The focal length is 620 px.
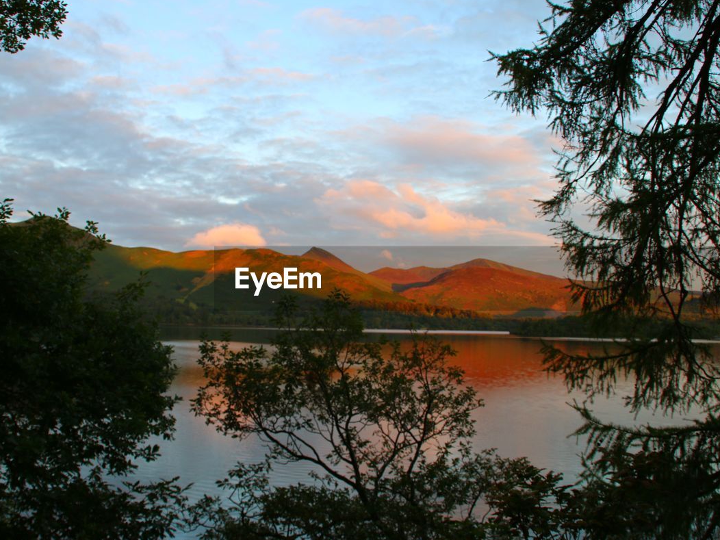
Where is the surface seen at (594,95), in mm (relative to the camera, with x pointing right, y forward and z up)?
(1664, 4475, 1238)

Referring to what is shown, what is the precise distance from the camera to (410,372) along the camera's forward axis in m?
7.86

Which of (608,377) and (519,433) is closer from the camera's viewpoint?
(608,377)

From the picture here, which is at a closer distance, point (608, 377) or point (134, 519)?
point (608, 377)

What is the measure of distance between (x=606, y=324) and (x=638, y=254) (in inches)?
21.5

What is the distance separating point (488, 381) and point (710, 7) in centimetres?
2302

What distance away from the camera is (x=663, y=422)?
54.3 ft

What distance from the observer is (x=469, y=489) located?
7322 mm

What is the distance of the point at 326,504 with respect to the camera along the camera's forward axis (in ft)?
21.7

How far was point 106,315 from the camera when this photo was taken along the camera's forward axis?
6.43m

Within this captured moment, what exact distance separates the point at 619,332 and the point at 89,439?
4.67m

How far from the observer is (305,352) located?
7.14 m

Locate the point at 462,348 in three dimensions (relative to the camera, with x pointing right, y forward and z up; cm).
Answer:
(744, 4543, -575)

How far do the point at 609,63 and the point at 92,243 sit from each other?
5.44m

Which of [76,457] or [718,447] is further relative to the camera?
[76,457]

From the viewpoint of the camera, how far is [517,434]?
16309 mm

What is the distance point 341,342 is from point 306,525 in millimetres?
2037

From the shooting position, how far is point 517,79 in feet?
14.4

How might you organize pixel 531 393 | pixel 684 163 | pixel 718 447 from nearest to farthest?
pixel 718 447
pixel 684 163
pixel 531 393

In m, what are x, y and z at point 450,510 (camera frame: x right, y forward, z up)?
(1.01, 6.96, -2.70)

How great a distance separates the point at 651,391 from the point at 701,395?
11.5 inches

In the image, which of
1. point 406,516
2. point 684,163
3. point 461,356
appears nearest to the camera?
point 684,163

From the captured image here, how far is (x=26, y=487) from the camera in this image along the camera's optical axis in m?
5.79
